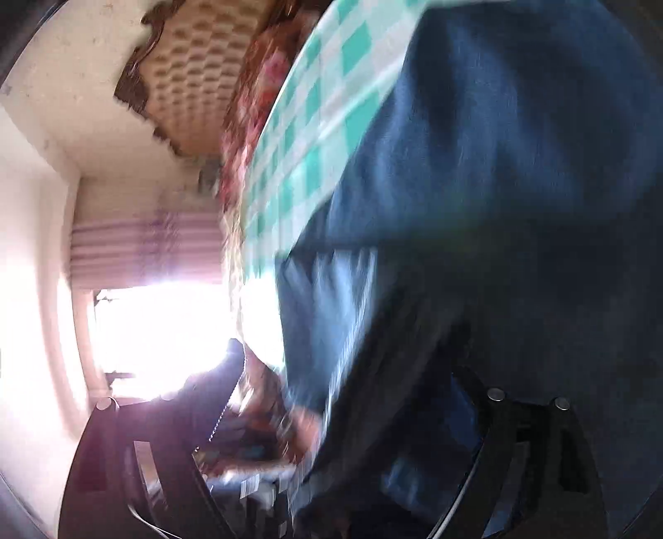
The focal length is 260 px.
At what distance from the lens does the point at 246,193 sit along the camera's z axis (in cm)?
77.8

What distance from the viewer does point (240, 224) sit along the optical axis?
920 millimetres

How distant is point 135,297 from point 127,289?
13.1cm

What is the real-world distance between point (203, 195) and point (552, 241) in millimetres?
3004

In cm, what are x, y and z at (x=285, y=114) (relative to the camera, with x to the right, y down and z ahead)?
(-8.8, -29.7, 40.0)

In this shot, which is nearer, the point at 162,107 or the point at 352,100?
the point at 352,100

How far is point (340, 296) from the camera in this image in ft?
0.688

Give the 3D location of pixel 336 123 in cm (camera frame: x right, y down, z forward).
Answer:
(0.3, -15.1, 22.4)

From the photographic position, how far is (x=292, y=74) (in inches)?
14.35

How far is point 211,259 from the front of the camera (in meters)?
2.556

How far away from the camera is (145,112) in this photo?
1242 millimetres

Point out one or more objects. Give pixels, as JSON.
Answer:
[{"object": "pants", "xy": [477, 187]}, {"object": "bright window", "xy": [158, 332]}]

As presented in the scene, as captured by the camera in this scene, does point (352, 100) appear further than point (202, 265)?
No

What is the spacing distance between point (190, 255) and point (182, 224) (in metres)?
0.355

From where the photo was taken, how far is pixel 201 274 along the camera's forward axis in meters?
2.506

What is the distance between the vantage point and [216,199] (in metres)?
2.563

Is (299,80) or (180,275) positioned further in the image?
(180,275)

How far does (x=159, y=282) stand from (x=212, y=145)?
4.980 ft
